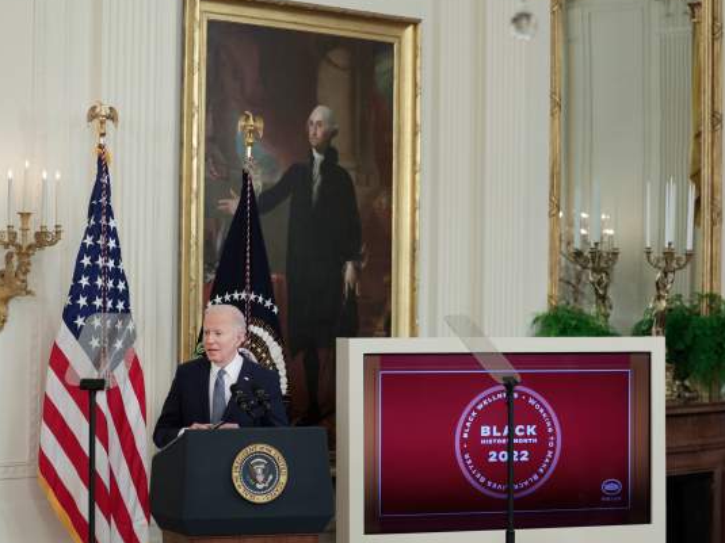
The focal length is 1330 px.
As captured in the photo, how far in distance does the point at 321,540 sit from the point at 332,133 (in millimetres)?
2353

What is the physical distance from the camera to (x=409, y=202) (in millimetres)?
7919

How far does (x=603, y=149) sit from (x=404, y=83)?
64.1 inches

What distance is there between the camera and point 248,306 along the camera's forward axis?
23.1 feet

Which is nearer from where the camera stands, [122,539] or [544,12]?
[122,539]

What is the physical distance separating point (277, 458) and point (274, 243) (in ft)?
6.42

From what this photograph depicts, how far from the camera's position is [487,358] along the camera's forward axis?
5.79 m

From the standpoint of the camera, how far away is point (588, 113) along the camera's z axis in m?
8.75

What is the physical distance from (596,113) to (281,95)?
2.36 meters

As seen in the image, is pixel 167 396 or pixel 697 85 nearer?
pixel 167 396

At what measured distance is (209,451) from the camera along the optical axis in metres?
5.74

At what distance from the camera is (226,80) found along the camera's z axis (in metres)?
7.37

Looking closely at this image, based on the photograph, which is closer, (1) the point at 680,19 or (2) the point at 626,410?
(2) the point at 626,410

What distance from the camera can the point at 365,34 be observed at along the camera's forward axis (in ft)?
25.7

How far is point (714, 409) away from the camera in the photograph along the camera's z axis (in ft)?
28.8

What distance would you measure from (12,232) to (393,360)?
2.03m

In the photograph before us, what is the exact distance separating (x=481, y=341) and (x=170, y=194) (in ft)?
7.46

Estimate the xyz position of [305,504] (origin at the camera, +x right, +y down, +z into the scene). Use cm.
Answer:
(-25, 103, 588)

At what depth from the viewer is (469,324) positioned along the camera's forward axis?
220 inches

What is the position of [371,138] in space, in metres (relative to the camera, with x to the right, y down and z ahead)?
(0.06, -0.78, 7.85)

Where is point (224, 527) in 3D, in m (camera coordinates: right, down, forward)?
(-0.60, 1.10, 5.75)
